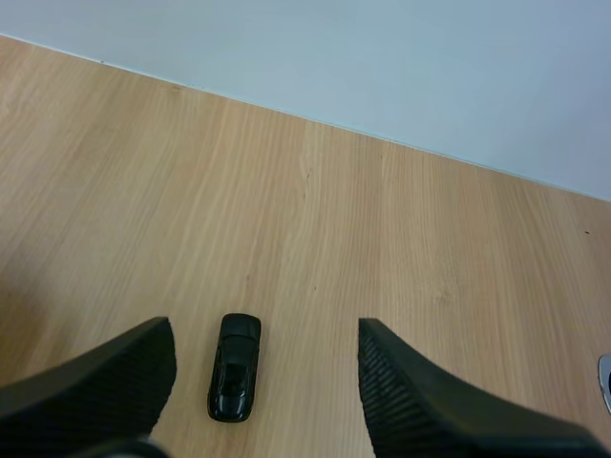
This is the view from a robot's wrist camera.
What's the as-the-crow-flies distance from pixel (382, 81) to the table located at (382, 209)?
a. 0.116 metres
b. 0.233 metres
c. 0.466 metres

a.

Is the car located at (234, 367) less than 0.36 metres away from where the picture was taken?
a. No
b. Yes

b.

Quick check: how far is pixel (491, 273) from the car located at (234, 367)?
a. 0.067 metres
b. 0.245 metres
c. 0.129 metres

b.

Which one is less deep in the scene, the table located at (382, 209) or pixel (32, 261)?
a. the table located at (382, 209)
b. pixel (32, 261)

b.

What's the range from the camera to pixel (491, 273)?
a. 1.000 metres
b. 0.197 metres
c. 0.338 metres
d. 0.582 metres

c.

depth from camera for pixel (483, 108)
a. 0.347 metres
b. 0.748 metres
c. 3.481 metres
d. 1.614 metres

a.

Tell me the distance from the viewpoint to pixel (531, 281).
a. 0.753 metres
b. 0.345 metres

b.

